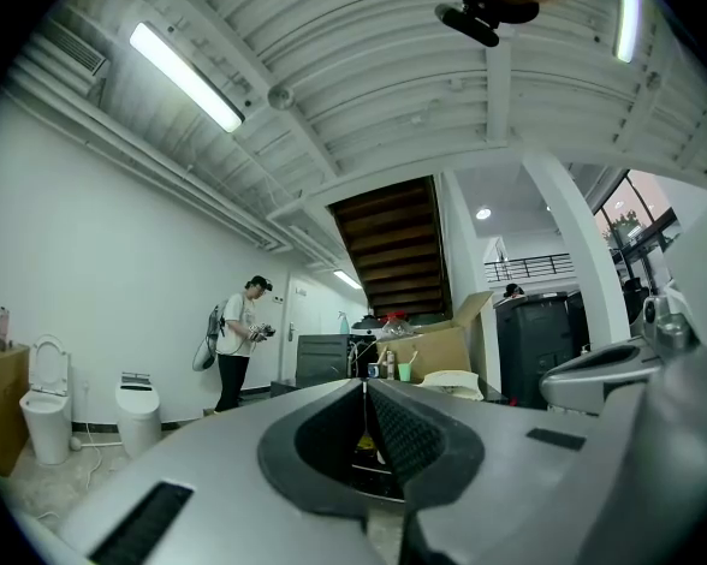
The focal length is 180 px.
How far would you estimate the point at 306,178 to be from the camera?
6.608 feet

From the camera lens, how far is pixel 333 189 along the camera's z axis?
1.873 m

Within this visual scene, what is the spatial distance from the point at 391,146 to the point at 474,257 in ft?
4.555

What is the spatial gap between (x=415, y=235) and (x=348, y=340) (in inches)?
63.73

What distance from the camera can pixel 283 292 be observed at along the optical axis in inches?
122.85

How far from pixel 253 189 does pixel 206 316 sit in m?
1.702

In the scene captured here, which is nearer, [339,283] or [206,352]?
[206,352]

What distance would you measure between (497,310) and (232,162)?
302.9 cm

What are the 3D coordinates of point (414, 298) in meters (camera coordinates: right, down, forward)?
(1.012, 0.268, 2.916)

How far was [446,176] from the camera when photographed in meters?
1.541

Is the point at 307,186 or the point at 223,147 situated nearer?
the point at 223,147

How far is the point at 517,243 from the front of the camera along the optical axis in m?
5.364

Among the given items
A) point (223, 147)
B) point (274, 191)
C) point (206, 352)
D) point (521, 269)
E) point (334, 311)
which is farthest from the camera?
point (521, 269)

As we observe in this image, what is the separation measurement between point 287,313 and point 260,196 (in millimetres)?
1940

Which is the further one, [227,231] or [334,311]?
[334,311]

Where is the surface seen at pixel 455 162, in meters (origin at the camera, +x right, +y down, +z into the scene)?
(0.967, -1.181, 1.443)

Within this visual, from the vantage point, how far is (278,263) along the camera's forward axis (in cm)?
311.9

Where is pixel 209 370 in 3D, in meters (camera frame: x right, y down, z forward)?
(-1.740, 1.034, 1.733)

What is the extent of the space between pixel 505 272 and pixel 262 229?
7.394 metres

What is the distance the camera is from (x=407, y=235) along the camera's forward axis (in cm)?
228.6

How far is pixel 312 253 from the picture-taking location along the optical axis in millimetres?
3200

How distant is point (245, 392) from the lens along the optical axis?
2076 mm

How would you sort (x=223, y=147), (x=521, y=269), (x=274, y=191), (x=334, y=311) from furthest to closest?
1. (x=521, y=269)
2. (x=334, y=311)
3. (x=274, y=191)
4. (x=223, y=147)
